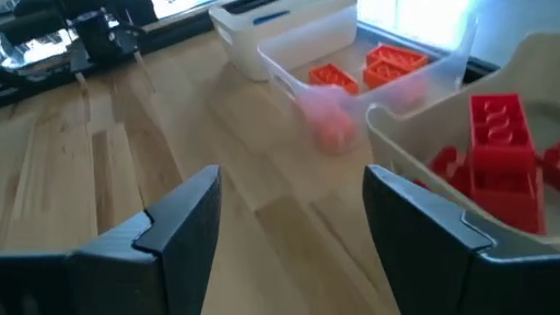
Prompt: Lateral offset direction of the orange block at [327, 74] relative to the TCP: left or right?
Response: right

Prompt: What distance along the pointing axis separates the jaws from the orange block at [327, 74]? Use cm.
Response: 32.0 centimetres

Prompt: Is the red block at [502, 152] further left than the gripper is? Reply YES or NO.
Response: NO

